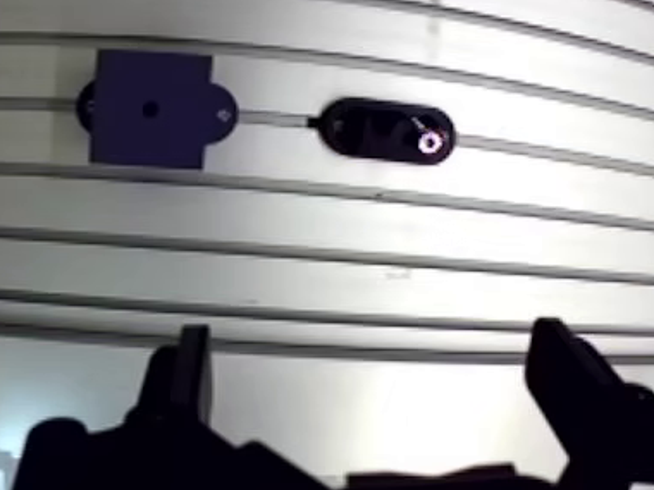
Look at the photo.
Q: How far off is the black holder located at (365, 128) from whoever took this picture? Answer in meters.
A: About 0.479 meters from the camera.
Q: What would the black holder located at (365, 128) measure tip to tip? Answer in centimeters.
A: That's around 11.5 centimeters.
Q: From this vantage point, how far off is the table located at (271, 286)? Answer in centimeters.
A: 51.2 centimeters, roughly.
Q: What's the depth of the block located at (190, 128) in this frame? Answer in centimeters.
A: The depth is 41.3 centimeters.
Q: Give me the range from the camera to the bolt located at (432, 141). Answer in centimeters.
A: It's 44.9 centimeters away.
